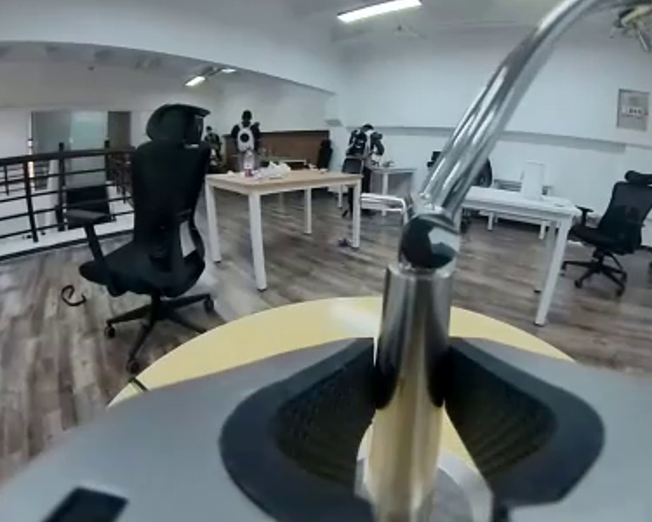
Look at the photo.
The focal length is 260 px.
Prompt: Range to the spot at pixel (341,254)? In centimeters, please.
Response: It's 262.3 cm away.

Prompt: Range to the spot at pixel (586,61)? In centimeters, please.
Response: It's 166.8 cm away.

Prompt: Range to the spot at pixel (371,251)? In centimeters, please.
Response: It's 267.3 cm away.

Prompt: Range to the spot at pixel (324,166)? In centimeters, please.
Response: It's 537.4 cm away.

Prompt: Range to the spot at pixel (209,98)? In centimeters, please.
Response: It's 560.5 cm away.

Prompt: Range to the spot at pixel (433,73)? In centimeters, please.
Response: It's 327.1 cm away.

